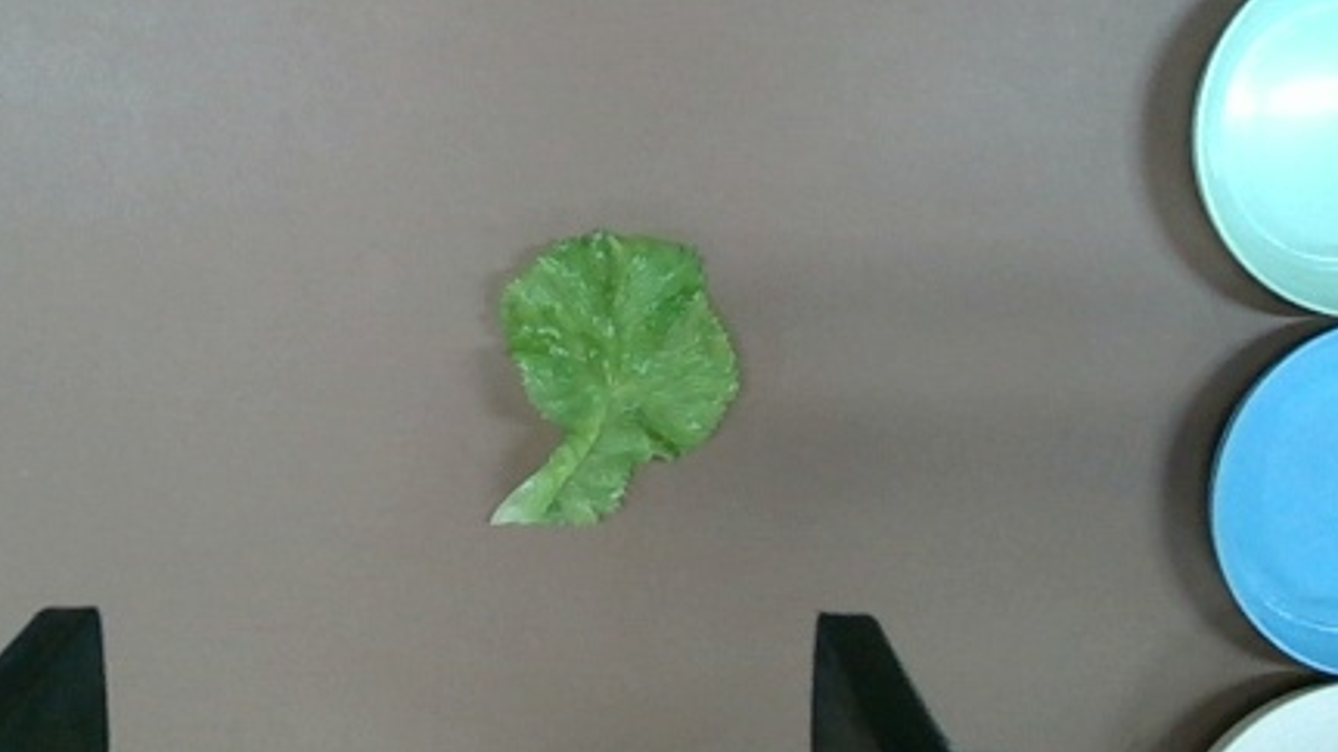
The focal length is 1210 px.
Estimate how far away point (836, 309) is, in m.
0.640
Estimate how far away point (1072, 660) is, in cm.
66.0
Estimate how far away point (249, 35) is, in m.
0.611
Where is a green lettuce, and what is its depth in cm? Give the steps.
Location: (619, 340)
Edges: (614, 511), (622, 238)
Span in pixels = √((622 - 614)² + (511 - 238)²) = 273 px
Physical span ≈ 14.2 cm
Depth = focal length · physical span / span in pixels = 1210 · 14.2 / 273 = 62.9 cm
